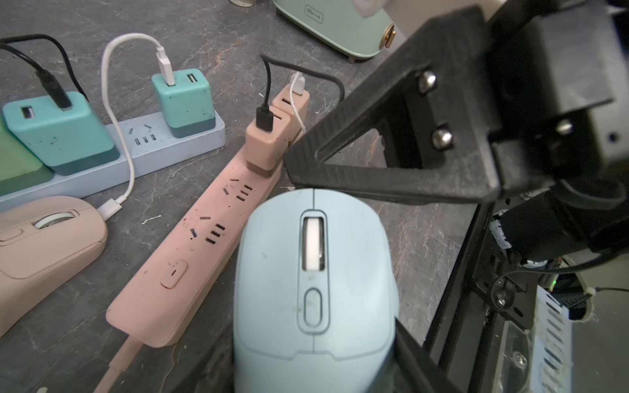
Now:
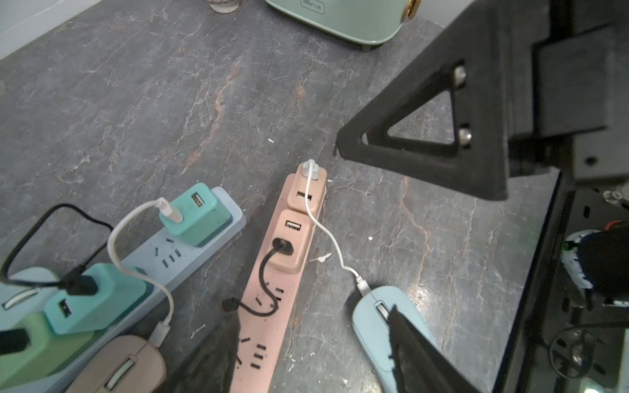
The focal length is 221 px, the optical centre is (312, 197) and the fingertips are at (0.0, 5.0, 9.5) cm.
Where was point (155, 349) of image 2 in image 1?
[101, 217]
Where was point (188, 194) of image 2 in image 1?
[184, 72]
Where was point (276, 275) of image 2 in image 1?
[248, 174]
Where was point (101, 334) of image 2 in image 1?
[47, 177]
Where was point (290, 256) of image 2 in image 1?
[269, 133]
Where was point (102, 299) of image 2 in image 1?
[71, 117]
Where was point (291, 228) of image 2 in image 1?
[274, 116]
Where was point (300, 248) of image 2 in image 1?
[278, 131]
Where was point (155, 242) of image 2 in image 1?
[132, 124]
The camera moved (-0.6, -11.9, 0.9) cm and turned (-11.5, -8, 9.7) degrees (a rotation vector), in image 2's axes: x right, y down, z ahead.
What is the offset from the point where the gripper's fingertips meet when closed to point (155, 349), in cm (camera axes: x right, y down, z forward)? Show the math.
In image 1: (101, 217)
Lens distortion: small
Without the rotation = (101, 217) rotated by (11.5, 8, -9.7) degrees = (157, 202)
Disparity in y = 202 − 349 = -147 px
Pixels from centre = 202 − 197 = 5 px
Depth = (focal length × move down − pixels from centre × move ahead) ÷ disparity = (221 × (-11.9) − 5 × 0.9) ÷ (-147) = (-2629.9 − 4.5) ÷ (-147) = -2634.4 ÷ (-147) = 17.9 cm
Right of the camera ≈ -12.7 cm
Down from the camera ≈ 11.5 cm
From the fingertips = (right, down, depth) − fingertips = (-12.7, 11.5, 17.9) − (0.0, 5.0, 9.5) = (-12.7, 6.5, 8.4) cm
Between the fingers? no
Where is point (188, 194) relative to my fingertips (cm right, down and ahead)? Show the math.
In image 1: (184, 72)
Lens distortion: small
Without the rotation = (184, 72) rotated by (11.5, 8, -9.7) degrees = (185, 43)
Disparity in y = 43 − 194 = -151 px
Pixels from centre = 43 − 197 = -154 px
Depth = (focal length × move down − pixels from centre × move ahead) ÷ disparity = (221 × (-11.9) − (-154) × 0.9) ÷ (-151) = (-2629.9 − (-138.6)) ÷ (-151) = -2491.3 ÷ (-151) = 16.5 cm
Right of the camera = (x − centre x) × depth ÷ focal length = (188 − 312) × 16.5 ÷ 221 = -9.3 cm
Down from the camera = (y − centre y) × depth ÷ focal length = (194 − 197) × 16.5 ÷ 221 = -0.2 cm
From the fingertips = (right, down, depth) − fingertips = (-9.3, -0.2, 16.5) − (0.0, 5.0, 9.5) = (-9.3, -5.2, 7.0) cm
Between the fingers? no
